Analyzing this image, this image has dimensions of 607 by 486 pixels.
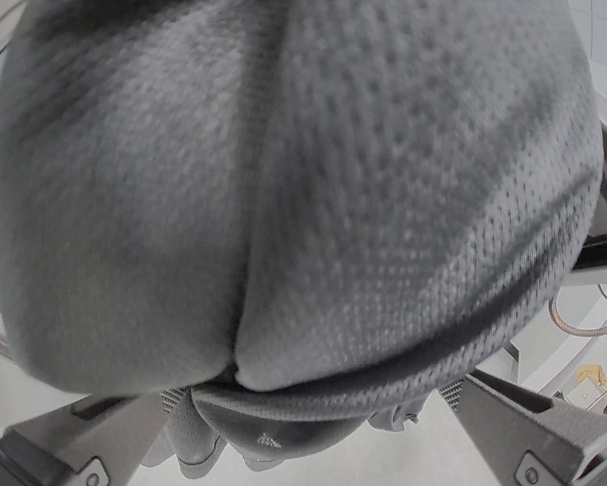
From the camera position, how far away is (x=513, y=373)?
1.40 m

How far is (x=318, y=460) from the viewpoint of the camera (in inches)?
18.91

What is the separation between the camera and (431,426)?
2.344 feet

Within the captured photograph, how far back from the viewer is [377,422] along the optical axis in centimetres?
54.3

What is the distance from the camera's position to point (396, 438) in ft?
2.04

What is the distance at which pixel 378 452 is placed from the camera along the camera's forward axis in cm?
55.6

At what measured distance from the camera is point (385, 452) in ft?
1.84
